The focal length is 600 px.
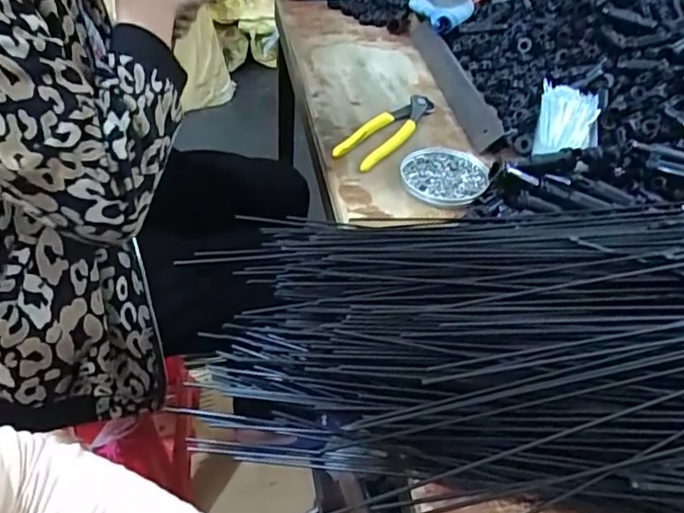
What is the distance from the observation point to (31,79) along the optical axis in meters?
0.449

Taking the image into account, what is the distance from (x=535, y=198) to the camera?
0.578 metres

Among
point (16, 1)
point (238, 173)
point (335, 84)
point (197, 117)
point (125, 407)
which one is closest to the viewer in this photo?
point (16, 1)

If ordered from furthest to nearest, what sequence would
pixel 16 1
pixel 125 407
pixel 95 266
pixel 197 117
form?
pixel 197 117, pixel 125 407, pixel 95 266, pixel 16 1

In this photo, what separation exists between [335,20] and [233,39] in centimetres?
137.0

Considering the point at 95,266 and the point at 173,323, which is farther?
the point at 173,323

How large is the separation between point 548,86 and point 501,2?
0.916 feet

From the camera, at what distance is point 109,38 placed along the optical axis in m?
0.705

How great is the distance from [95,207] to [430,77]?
492 mm

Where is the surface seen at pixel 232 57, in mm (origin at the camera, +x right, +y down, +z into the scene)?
(-409, -742, 2204)

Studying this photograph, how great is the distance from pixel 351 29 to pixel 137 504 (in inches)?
28.91

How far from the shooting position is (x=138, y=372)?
2.181 feet

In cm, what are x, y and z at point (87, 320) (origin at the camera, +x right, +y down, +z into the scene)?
(-26.1, 6.6, 60.0)

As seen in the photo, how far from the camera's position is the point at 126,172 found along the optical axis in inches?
19.53

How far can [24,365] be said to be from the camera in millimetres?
601

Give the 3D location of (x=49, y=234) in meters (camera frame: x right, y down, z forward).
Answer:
(-0.291, -0.022, 0.581)

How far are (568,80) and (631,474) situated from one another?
0.500 metres

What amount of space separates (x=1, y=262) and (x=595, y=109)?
64.7cm

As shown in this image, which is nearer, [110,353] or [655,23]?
[110,353]

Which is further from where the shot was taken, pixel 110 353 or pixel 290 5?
pixel 290 5

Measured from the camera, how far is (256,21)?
82.58 inches

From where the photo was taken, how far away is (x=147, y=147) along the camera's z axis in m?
0.510

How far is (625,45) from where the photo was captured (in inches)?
28.08
